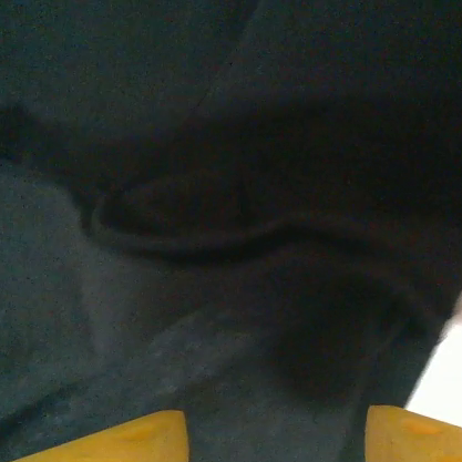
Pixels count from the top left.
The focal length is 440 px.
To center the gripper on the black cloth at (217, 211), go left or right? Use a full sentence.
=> To grasp the black cloth at (217, 211), the jaws have to slide left.
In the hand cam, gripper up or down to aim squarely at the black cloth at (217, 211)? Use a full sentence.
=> To line up on the black cloth at (217, 211), the camera view shows the gripper should go up.
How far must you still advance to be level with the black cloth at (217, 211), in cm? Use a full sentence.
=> To be level with the black cloth at (217, 211), the gripper must still advance 6.9 cm.
